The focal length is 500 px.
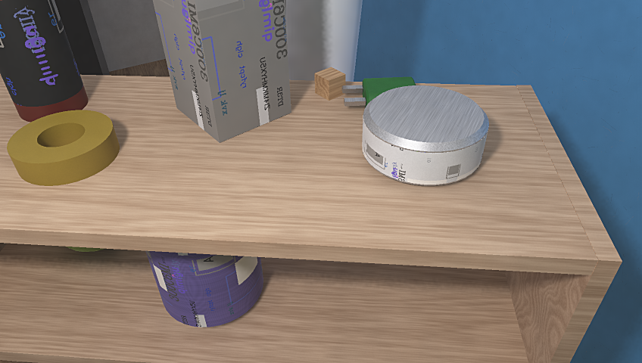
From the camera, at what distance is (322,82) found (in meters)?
0.421

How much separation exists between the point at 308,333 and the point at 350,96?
20.3 cm

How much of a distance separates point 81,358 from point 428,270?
30.0cm

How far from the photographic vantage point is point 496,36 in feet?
2.214

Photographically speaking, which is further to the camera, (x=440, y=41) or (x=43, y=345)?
(x=440, y=41)

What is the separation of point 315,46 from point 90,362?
33.6 cm

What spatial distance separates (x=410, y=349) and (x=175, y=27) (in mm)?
300

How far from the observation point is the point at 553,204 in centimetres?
31.5

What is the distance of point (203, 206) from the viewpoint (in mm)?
319

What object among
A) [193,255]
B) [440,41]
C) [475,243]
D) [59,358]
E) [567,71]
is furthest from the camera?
[440,41]

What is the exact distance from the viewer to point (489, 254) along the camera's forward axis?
0.282 m

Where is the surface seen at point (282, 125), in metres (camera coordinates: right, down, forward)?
(-0.031, -0.044, 0.395)

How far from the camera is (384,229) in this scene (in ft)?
0.982

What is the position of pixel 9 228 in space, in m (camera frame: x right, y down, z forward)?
(-0.192, 0.029, 0.306)

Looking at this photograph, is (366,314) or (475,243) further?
(366,314)

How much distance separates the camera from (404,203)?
31.8 cm

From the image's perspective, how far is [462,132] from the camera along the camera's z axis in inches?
12.52
